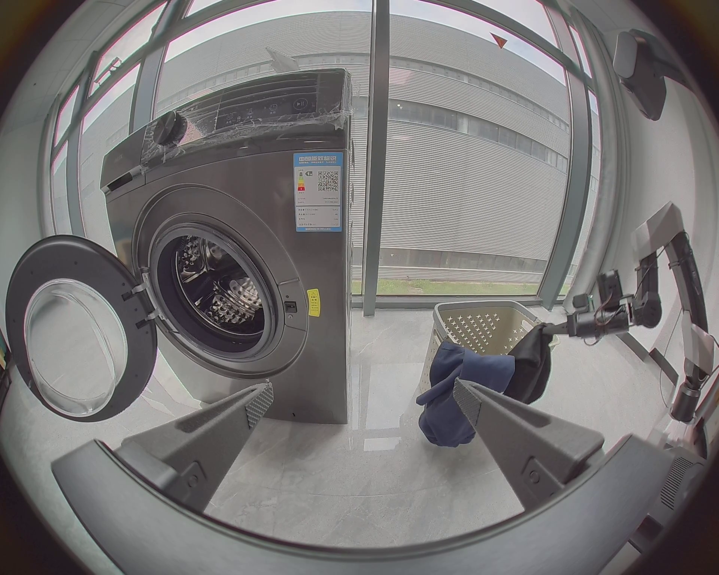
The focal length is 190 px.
Are the camera and pixel <522, 327> separated by more than 300 mm? Return JSON. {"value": true}
What's the range from the camera to pixel <335, 301>, in mm? Return JSON. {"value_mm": 329}
Distance to pixel <428, 291> exceeds distance to pixel <436, 429> by how much, in mm? Return JSON. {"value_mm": 827}
Tell me whether pixel <370, 310> is closer to the camera than pixel <298, 329>. Return JSON. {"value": false}
From the camera, how far is pixel <206, 135>, in mm? Return JSON. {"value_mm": 190}
Please estimate how far pixel <335, 301> lies from pixel <522, 327>. Answer in mm. Return JSON. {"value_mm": 685}
Next, the distance between pixel <428, 291> and pixel <298, 329>. Answer in mm. Return JSON. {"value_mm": 1072}
